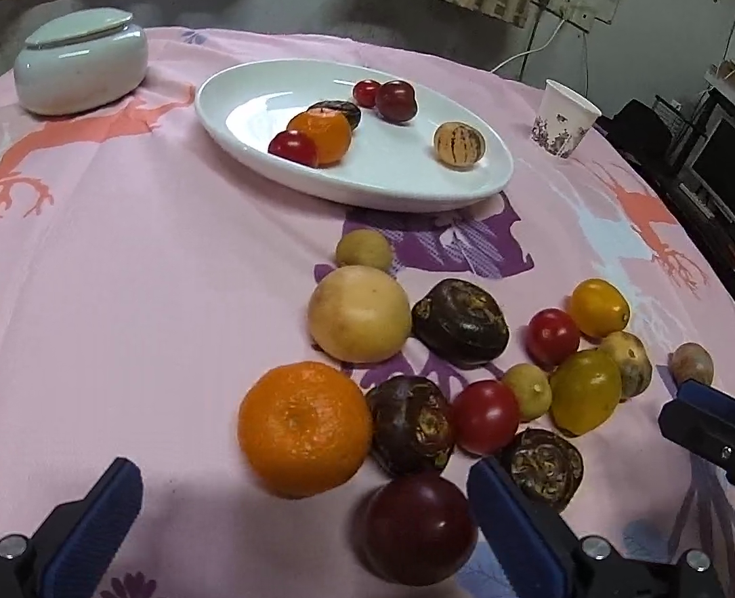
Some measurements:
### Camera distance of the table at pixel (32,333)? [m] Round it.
about 0.14 metres

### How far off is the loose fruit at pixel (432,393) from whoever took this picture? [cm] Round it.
about 16 centimetres

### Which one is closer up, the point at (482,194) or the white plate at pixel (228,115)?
the point at (482,194)

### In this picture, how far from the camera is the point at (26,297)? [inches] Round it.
about 6 inches

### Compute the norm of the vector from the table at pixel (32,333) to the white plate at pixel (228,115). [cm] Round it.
about 23 centimetres

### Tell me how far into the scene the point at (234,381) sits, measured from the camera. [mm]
about 163 millimetres

